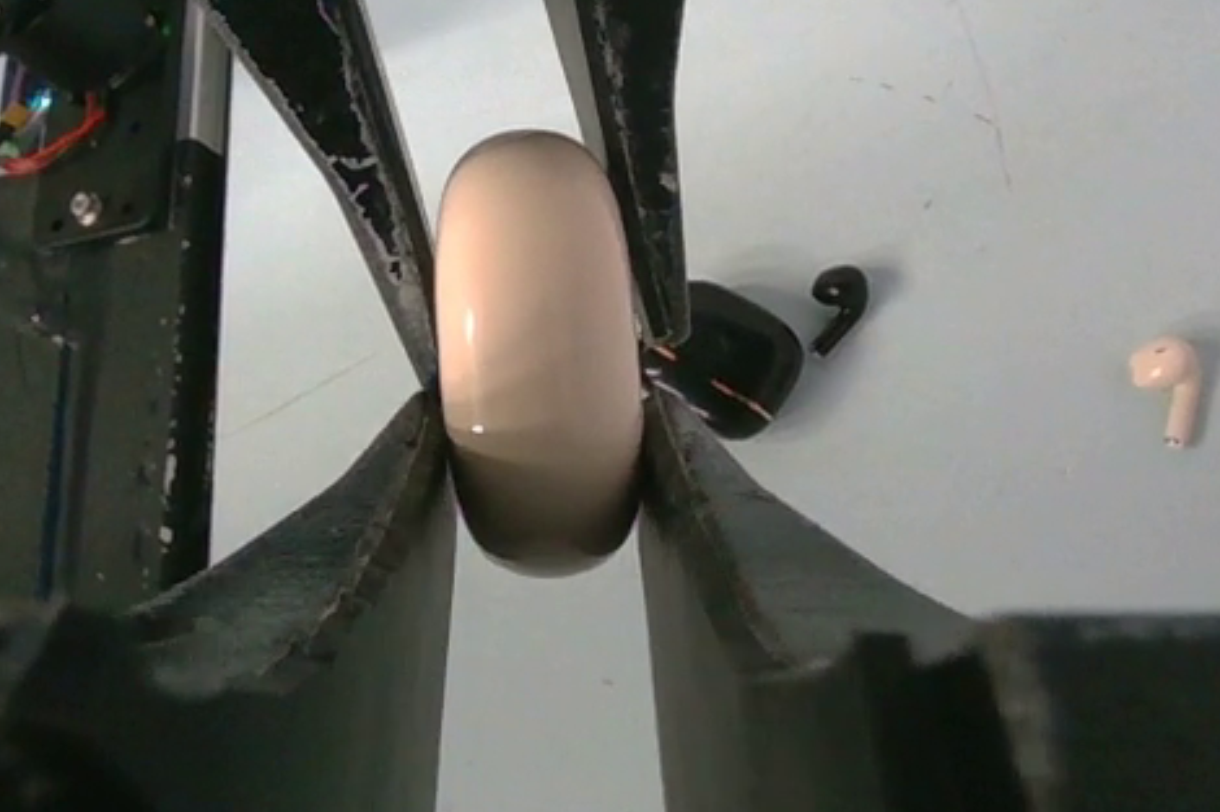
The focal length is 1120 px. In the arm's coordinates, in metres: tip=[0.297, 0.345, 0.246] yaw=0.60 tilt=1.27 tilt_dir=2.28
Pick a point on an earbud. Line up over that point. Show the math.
Earbud: pixel (1166, 367)
Where the gripper would land: (550, 415)
Gap right in the image ≈ 0.115 m
Gap up in the image ≈ 0.057 m
Image right, in the arm's axes = (cos(yaw), sin(yaw)) = (cos(0.60), sin(0.60)) = (0.825, 0.565)
Image up, in the arm's axes = (-sin(yaw), cos(yaw)) = (-0.565, 0.825)
Move = gap right × image right + gap up × image up = 0.115 × (0.825, 0.565) + 0.057 × (-0.565, 0.825) = (0.063, 0.112) m
Goal = tip + move = (0.297, 0.345) + (0.063, 0.112) = (0.360, 0.457) m
Distance to move = √(0.063² + 0.112²) = 0.129 m
Lined up before moving (within 0.02 m)? 0.129 ≥ 0.02, so no
